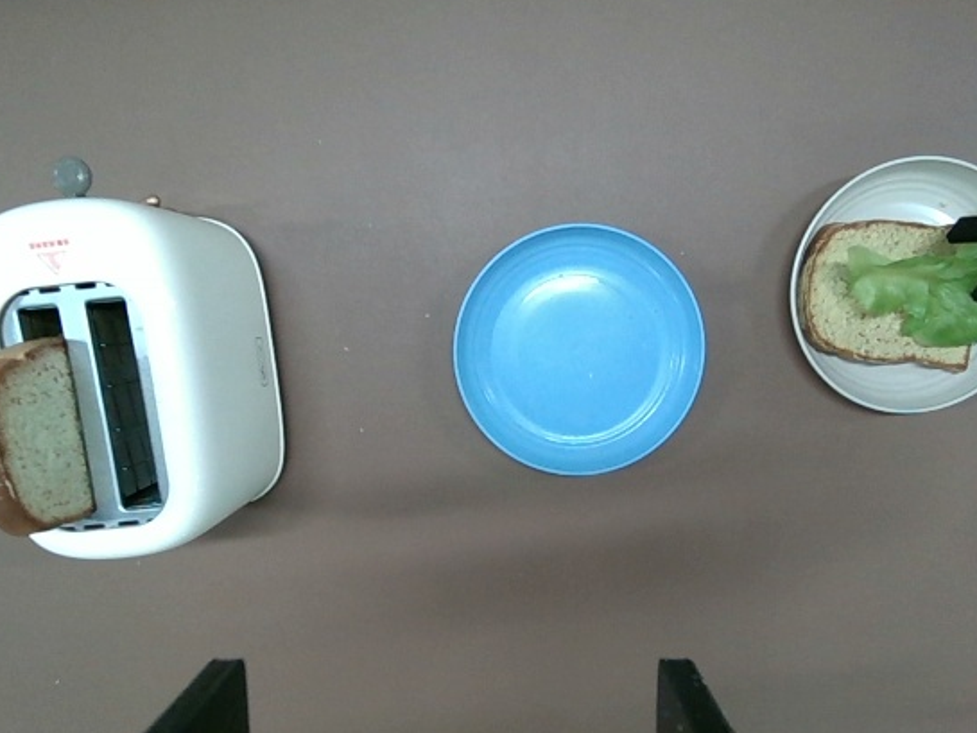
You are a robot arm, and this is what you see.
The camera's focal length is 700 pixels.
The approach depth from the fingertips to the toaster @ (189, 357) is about 26.7 centimeters.
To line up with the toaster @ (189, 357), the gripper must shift left.
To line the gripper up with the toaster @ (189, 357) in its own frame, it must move 7.2 centimeters up.
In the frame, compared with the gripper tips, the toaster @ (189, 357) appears higher.
